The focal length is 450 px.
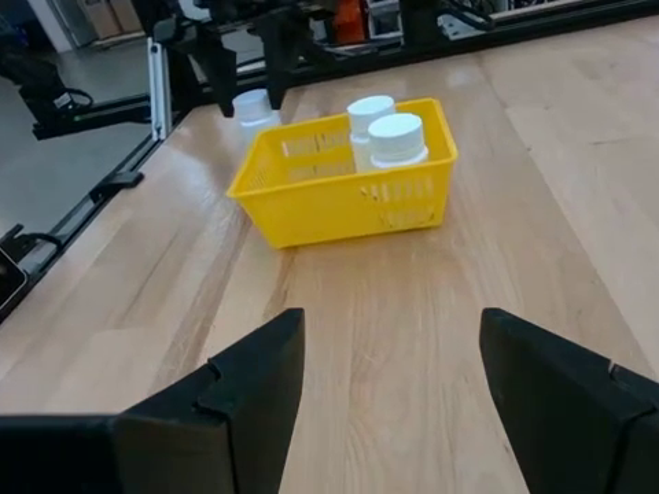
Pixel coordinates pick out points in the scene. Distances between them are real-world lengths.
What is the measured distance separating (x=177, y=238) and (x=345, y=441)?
25.1 centimetres

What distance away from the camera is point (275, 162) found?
1.263 ft

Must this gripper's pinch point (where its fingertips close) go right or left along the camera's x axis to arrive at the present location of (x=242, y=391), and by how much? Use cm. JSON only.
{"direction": "left", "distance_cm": 2.8}

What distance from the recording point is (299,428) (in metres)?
0.218

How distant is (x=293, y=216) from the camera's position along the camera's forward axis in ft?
1.024

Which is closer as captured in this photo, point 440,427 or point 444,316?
point 440,427

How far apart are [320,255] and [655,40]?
48.3 centimetres

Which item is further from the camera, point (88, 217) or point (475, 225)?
point (88, 217)

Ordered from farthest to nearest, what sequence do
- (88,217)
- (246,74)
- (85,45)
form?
(85,45), (246,74), (88,217)

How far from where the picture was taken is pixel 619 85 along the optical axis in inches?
16.71

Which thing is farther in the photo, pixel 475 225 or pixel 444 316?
pixel 475 225

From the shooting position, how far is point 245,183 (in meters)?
0.327

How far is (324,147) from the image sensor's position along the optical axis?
0.386m

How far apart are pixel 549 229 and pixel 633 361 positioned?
107 mm

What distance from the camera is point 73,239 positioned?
1.449 ft

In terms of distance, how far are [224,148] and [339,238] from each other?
10.62 inches

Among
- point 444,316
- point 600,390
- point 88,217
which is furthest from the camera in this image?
point 88,217

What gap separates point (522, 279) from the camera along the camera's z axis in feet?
0.843

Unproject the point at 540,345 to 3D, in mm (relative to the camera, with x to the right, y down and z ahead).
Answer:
(39, 18, 80)

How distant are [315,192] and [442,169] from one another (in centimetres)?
8.4

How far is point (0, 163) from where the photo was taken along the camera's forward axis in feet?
10.929

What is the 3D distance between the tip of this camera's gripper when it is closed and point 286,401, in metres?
0.034

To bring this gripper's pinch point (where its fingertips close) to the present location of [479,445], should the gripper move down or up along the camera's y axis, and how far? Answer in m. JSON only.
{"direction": "down", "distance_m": 0.067}

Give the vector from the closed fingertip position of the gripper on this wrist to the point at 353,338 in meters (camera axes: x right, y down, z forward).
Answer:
(-0.001, 0.033, 0.146)

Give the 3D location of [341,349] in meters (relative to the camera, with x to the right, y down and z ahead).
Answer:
(0.007, 0.057, 0.250)

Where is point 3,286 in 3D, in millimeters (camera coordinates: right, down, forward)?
(-256, 31, 358)

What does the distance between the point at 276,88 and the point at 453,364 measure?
0.304 metres
